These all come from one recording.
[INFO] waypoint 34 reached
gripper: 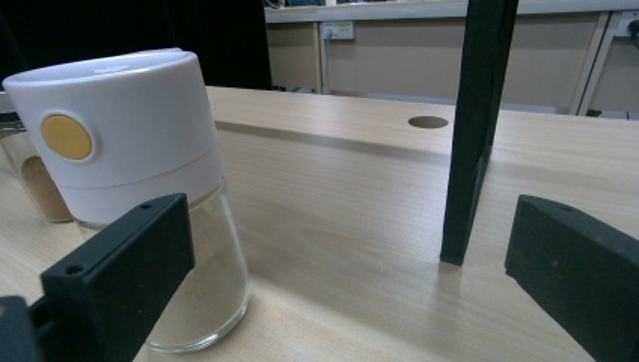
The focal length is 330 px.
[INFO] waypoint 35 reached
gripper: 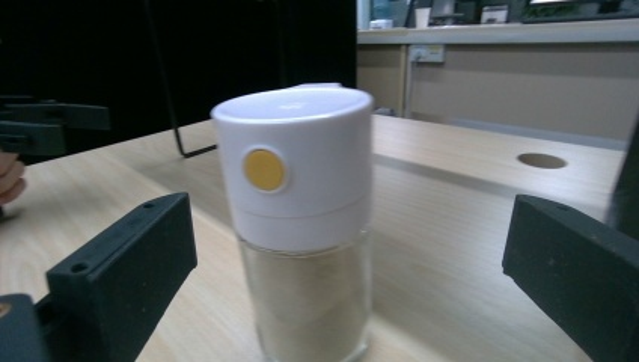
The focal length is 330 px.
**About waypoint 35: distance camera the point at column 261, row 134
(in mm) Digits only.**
124

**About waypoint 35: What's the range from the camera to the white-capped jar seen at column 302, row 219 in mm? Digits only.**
137

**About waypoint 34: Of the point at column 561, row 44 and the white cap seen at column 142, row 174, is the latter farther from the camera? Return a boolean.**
false

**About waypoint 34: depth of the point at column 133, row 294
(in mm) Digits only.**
66

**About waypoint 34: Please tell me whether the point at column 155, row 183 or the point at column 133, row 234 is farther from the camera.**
point at column 155, row 183

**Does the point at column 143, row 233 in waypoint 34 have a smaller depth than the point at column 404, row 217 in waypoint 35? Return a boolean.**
true

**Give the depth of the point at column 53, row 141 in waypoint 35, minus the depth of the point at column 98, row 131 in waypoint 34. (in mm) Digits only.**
140

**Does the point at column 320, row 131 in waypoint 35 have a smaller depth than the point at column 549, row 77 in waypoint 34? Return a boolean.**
true

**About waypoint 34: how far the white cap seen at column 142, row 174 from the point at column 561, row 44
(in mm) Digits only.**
1594

